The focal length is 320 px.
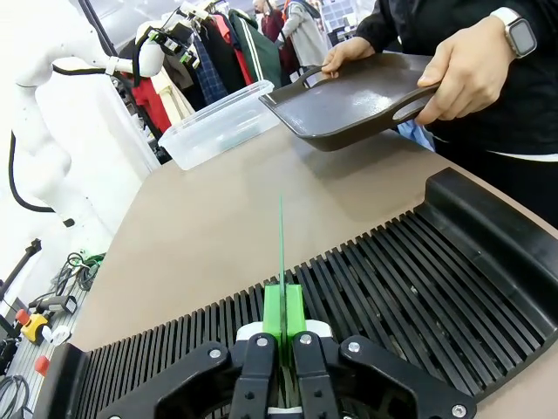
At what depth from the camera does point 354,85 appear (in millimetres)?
537

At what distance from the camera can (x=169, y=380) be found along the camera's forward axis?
0.273 feet

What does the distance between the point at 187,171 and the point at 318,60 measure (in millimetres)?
2741

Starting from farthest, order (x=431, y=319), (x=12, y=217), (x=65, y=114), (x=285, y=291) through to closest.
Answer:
(x=65, y=114)
(x=12, y=217)
(x=431, y=319)
(x=285, y=291)

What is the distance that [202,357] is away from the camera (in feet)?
0.312

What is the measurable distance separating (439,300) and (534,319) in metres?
0.070

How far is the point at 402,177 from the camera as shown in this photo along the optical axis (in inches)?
14.45

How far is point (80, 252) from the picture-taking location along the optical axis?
86.8 centimetres

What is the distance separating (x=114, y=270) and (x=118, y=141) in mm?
1630

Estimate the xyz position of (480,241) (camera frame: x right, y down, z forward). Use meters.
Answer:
(0.157, 0.019, 0.211)

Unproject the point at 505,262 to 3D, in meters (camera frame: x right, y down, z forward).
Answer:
(0.162, 0.033, 0.184)

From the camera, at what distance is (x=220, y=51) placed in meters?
1.677

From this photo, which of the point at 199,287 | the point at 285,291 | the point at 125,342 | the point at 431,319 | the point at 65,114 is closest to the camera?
the point at 285,291

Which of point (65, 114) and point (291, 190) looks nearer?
point (291, 190)

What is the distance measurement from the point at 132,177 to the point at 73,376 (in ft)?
6.086

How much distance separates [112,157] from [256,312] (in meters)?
1.918

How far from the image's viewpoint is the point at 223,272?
36.0 centimetres

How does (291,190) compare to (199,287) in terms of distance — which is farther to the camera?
(291,190)

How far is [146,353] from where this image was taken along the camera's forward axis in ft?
0.871

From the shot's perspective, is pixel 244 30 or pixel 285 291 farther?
pixel 244 30

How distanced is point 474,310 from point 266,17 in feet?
12.473

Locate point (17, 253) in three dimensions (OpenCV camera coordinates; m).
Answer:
(-1.282, 0.179, 1.155)
